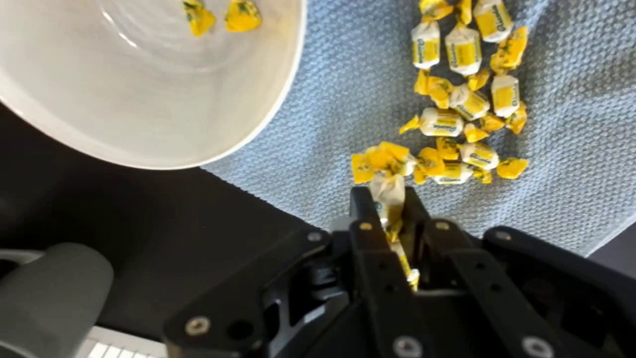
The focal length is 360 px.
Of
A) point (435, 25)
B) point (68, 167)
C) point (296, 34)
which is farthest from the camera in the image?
point (68, 167)

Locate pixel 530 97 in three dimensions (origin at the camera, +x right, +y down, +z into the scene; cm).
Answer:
(12.9, -5.1, 22.4)

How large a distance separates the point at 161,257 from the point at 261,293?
284 millimetres

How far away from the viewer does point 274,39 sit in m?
0.19

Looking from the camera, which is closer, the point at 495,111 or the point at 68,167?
the point at 495,111

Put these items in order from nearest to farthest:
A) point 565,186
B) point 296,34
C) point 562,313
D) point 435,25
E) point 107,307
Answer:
point 562,313 < point 296,34 < point 435,25 < point 565,186 < point 107,307

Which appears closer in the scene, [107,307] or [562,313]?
[562,313]

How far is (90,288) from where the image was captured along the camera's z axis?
0.32 metres

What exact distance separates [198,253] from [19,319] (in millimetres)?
132

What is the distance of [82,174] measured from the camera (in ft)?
0.97

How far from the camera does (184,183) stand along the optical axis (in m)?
0.29

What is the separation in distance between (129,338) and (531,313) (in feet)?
1.45

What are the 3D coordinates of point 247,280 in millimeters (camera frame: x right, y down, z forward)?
(-20, 27, 99)

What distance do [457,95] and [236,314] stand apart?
18.9 cm

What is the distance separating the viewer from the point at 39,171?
0.30 meters

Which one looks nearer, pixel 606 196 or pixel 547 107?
pixel 547 107

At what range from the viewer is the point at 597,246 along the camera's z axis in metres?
0.29

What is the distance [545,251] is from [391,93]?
0.15 meters

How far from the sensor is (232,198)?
29.4 centimetres

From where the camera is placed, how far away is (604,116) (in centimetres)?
23.0

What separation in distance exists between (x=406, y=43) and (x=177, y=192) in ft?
0.68

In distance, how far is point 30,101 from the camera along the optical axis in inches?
6.83

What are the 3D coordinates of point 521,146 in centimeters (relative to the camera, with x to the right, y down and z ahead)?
(13.5, -2.2, 24.4)
